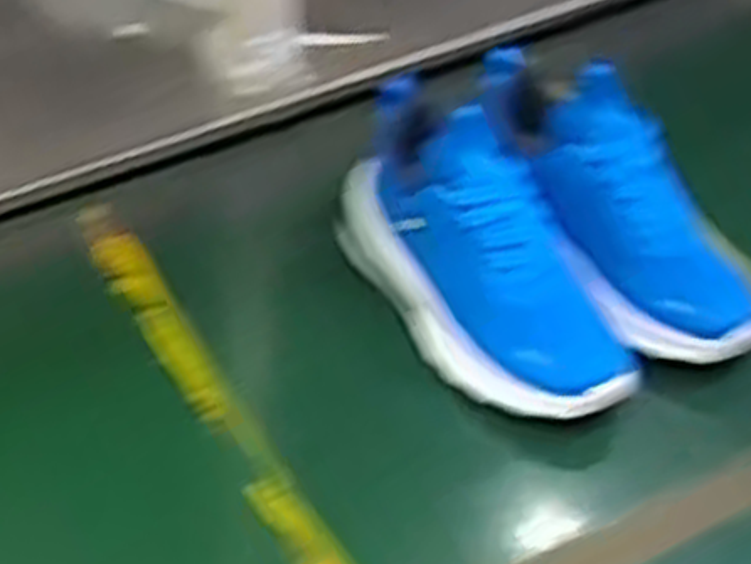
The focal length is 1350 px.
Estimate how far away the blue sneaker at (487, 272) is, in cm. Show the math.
Edge pixels: (379, 95), (608, 410)
True size parallel to the image plane ≈ 23.0 cm
Size in pixels = sqrt((608 - 379)^2 + (410 - 95)^2) = 389 px
Depth = focal length * true size / size in pixels = 1350 * 23.0 / 389 = 79.8 cm
